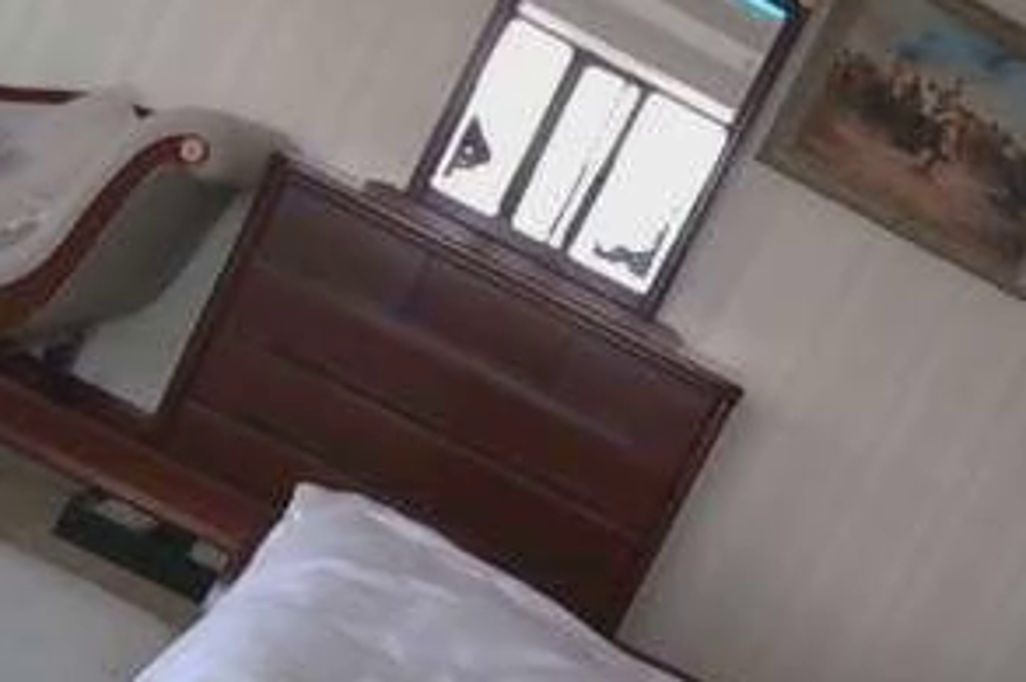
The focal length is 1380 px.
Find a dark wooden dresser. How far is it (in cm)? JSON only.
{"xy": [386, 358], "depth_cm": 307.3}
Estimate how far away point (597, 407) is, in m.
3.116
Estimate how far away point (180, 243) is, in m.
3.195
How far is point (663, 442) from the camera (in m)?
3.135
